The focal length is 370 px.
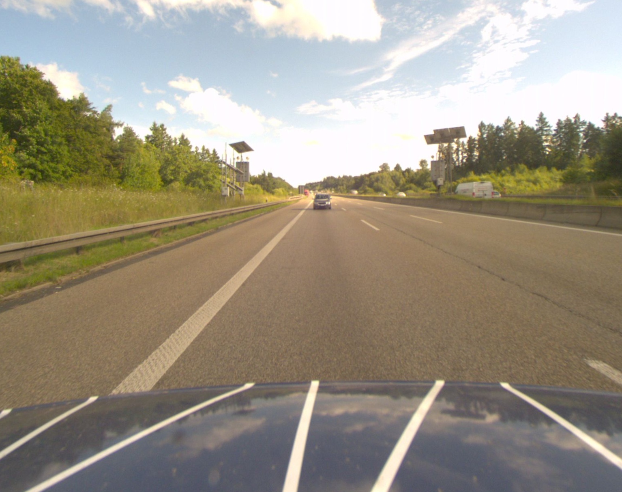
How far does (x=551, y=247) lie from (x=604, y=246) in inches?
57.0

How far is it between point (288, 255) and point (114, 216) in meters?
10.5

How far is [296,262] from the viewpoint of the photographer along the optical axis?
922cm

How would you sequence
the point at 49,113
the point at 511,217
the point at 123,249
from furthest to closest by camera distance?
the point at 49,113 > the point at 511,217 > the point at 123,249

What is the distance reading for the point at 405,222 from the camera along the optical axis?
19478mm

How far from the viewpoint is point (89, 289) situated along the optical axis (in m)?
7.16

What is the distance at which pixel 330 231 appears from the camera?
15844mm

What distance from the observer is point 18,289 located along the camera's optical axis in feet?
21.9

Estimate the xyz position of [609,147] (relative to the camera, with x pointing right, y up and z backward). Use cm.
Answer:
(3196, 1056, -3797)

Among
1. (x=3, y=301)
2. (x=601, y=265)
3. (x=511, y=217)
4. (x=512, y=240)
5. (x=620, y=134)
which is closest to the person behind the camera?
(x=3, y=301)

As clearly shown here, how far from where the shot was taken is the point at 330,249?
1096 centimetres

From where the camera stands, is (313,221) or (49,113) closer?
(313,221)

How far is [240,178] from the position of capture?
3702 centimetres

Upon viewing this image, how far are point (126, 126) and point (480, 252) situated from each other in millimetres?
84429

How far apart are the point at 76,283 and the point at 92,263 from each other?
1.40 metres

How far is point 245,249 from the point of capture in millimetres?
11611

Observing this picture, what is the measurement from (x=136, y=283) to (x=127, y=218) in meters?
11.4

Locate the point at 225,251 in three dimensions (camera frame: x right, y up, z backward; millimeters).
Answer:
(-2548, -125, -11236)

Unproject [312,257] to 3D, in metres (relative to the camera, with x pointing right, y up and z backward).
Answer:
(0.03, -0.26, -9.73)

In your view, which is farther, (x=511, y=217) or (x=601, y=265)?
(x=511, y=217)

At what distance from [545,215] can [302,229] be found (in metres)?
11.7

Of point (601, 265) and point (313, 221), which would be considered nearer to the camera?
point (601, 265)

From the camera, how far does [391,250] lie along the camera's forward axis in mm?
10540
